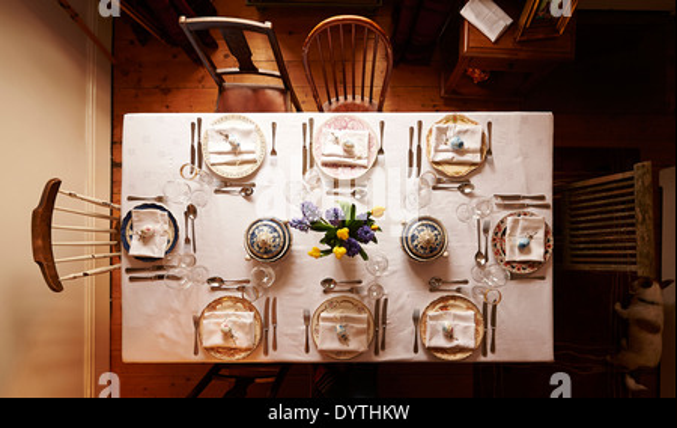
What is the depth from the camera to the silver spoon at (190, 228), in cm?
151.3
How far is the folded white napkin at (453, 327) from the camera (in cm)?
148.1
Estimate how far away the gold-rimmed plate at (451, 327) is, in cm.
149.2
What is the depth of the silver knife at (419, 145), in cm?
152.1
